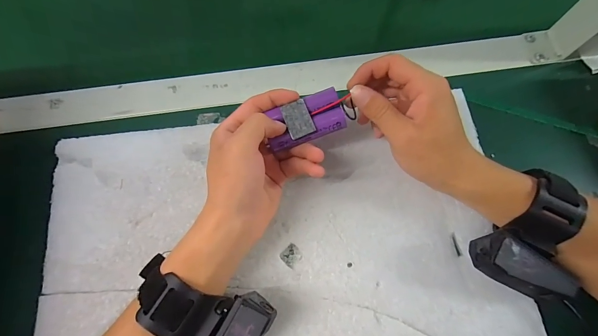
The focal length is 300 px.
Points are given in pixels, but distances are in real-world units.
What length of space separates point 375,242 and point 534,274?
11.3cm

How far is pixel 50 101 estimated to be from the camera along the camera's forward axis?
31.9 centimetres

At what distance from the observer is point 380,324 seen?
0.797 feet

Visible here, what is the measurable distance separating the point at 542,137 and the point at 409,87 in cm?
18.5

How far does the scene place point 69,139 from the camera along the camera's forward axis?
0.956 ft

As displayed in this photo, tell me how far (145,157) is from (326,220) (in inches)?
7.20

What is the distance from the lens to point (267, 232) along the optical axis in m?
0.27

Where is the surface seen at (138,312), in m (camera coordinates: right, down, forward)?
(-0.105, 0.094, 0.196)

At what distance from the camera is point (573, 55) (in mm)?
322

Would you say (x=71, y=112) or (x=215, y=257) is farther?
(x=71, y=112)

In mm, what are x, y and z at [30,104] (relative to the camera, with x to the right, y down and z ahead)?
(-282, -67, 315)

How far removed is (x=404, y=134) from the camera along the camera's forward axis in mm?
226

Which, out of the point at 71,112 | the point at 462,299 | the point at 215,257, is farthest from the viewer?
the point at 71,112

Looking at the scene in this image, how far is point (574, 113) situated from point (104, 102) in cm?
49.0

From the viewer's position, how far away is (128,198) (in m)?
0.28

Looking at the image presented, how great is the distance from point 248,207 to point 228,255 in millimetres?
39

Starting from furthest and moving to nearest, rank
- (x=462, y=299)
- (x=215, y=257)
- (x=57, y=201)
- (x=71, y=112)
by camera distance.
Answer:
1. (x=71, y=112)
2. (x=57, y=201)
3. (x=462, y=299)
4. (x=215, y=257)

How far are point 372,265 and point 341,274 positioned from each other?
0.03 m

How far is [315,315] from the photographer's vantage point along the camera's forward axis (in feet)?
0.81

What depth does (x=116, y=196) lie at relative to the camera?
275mm

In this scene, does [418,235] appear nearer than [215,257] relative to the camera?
No

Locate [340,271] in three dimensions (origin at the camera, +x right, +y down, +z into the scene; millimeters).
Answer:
(36, 89, 259)

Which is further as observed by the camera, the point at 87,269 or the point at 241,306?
the point at 87,269
